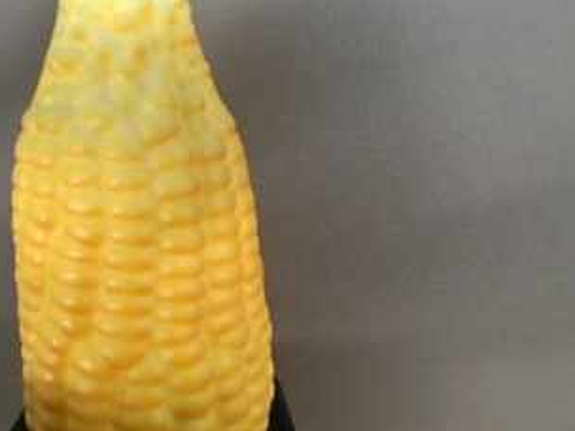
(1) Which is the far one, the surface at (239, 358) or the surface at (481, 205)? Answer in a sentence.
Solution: Looking at the surface at (239, 358) and the surface at (481, 205), the one further back is the surface at (481, 205).
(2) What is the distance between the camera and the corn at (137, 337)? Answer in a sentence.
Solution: Relative to the camera, the corn at (137, 337) sits at a depth of 11.7 centimeters.
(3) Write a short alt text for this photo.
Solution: A close-up of a shiny yellow corn cob against a plain grey background.
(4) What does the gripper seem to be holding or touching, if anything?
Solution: It seems to be holding a yellow ear of corn, though the gripper itself is barely visible.
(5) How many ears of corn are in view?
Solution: Just one.
